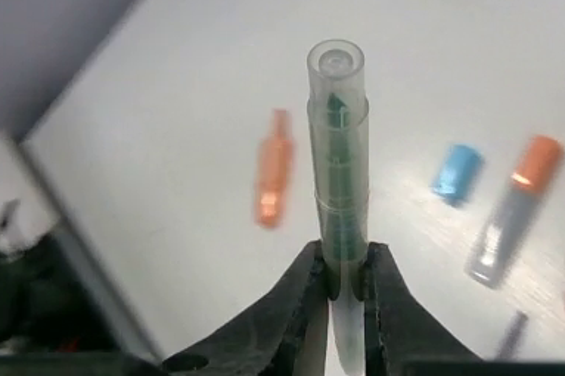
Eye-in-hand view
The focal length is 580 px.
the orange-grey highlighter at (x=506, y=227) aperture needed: 26 millimeters
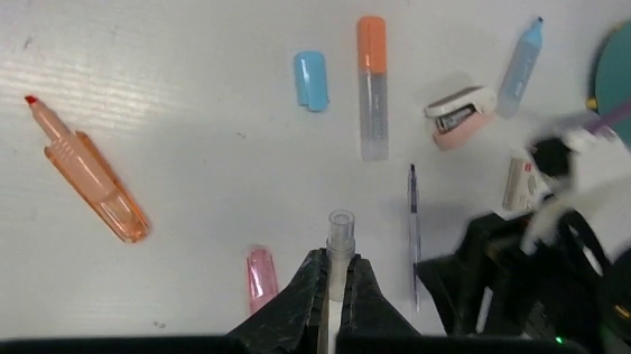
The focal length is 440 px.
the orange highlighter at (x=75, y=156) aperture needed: 26 millimeters
